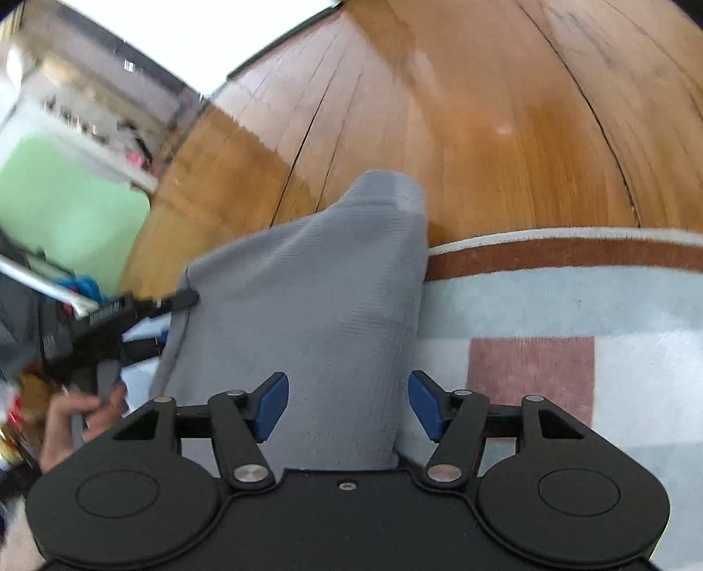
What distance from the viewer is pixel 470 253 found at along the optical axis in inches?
6.68

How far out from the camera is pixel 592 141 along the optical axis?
0.16 meters

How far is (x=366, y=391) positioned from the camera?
17.1cm

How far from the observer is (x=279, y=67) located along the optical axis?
744 mm

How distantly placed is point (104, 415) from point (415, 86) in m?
0.47

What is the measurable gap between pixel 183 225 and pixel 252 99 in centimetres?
41.4

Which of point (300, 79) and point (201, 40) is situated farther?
point (201, 40)

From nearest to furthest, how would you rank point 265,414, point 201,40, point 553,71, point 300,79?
point 265,414 → point 553,71 → point 300,79 → point 201,40

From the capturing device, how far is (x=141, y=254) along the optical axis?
755 millimetres

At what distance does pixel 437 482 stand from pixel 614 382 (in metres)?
0.11

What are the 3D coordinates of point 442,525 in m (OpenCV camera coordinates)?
(0.016, 0.037, 0.043)

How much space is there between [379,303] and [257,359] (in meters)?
0.10

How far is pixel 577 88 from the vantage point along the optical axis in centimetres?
17.2

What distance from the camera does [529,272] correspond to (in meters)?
0.14

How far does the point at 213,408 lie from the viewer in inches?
3.36

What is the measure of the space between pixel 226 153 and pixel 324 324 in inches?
22.57

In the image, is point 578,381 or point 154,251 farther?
point 154,251

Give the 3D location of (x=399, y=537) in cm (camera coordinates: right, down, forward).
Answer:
(0.9, 3.7, 4.2)

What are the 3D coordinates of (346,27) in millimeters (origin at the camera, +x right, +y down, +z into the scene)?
(6, -667, 578)

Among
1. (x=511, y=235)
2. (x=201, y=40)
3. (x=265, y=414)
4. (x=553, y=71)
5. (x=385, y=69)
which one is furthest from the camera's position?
(x=201, y=40)

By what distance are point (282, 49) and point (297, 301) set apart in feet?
3.70

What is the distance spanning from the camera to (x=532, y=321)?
0.440 feet

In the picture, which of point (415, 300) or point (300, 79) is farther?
point (300, 79)
